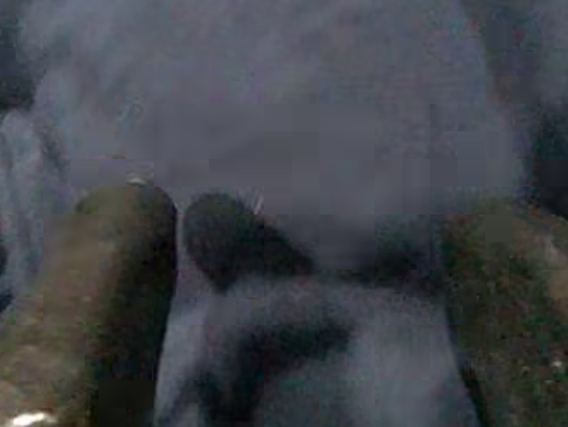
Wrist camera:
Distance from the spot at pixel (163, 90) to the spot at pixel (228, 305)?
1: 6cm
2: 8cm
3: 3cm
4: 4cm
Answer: 4: 4cm
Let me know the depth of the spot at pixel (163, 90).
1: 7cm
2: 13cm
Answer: 2: 13cm
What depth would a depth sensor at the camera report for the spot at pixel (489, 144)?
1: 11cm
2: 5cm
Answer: 1: 11cm
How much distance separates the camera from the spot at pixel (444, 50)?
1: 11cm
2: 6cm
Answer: 1: 11cm
